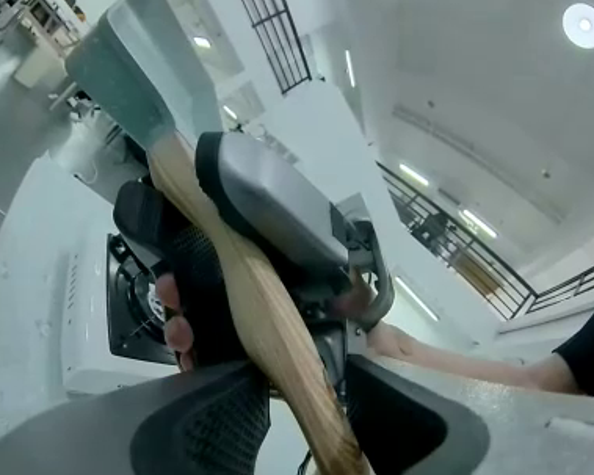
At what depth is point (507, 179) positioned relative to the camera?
4617 mm

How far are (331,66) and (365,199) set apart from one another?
5.282 metres

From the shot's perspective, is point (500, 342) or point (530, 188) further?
point (530, 188)

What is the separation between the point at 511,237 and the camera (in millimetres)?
5361

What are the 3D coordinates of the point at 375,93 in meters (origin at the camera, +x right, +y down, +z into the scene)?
(2.209, -4.160, 5.991)

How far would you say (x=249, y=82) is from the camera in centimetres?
415.2

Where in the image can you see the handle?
[279, 334]

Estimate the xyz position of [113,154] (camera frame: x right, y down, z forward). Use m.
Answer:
(-2.361, -1.061, 2.564)

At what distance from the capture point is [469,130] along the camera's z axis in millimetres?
4802

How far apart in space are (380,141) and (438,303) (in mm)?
5664

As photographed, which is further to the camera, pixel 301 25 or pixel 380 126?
pixel 380 126

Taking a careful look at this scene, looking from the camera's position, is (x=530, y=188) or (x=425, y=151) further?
(x=425, y=151)

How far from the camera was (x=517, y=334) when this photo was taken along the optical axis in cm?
235.3

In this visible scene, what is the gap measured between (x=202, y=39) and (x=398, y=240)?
584.0 cm

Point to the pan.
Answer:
(149, 69)

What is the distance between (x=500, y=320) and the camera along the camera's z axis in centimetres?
308.2

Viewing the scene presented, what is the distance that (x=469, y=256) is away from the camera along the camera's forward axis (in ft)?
12.284

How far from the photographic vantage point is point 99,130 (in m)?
2.541

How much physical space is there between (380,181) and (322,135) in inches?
53.05
